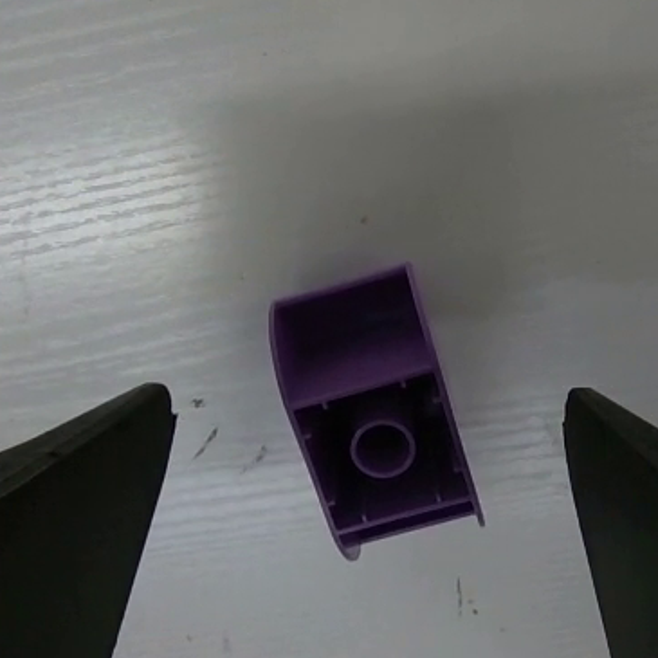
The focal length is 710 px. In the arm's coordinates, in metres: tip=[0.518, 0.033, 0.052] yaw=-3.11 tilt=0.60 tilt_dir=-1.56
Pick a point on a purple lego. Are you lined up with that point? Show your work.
Purple lego: at (354, 356)
Where the gripper would land, going straight down: (364, 401)
Error right in the image ≈ -0.003 m
Error up in the image ≈ 0.005 m
Image right, in the arm's axes = (cos(yaw), sin(yaw)) = (cos(-3.11), sin(-3.11)) = (-1.000, -0.032)
Image up, in the arm's axes = (-sin(yaw), cos(yaw)) = (0.032, -1.000)
Move = error right × image right + error up × image up = -0.003 × (-1.000, -0.032) + 0.005 × (0.032, -1.000) = (0.003, -0.005) m
Target = tip + move = (0.518, 0.033) + (0.003, -0.005) = (0.521, 0.028) m
Distance to move = √(0.003² + (-0.005)²) = 0.006 m
Lined up (within 0.02 m)? 0.006 < 0.02, so yes
